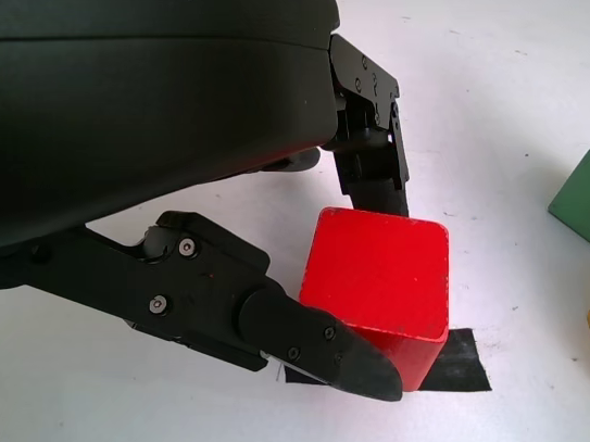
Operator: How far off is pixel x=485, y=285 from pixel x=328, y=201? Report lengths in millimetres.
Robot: 85 millimetres.
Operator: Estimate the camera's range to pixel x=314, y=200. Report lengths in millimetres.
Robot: 219 millimetres.
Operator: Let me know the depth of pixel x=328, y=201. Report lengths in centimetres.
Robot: 21.9 centimetres.
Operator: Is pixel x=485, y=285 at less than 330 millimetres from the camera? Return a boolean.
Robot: True
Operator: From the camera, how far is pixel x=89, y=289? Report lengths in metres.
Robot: 0.072 metres.
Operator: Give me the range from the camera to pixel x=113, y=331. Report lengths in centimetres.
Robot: 18.0 centimetres.
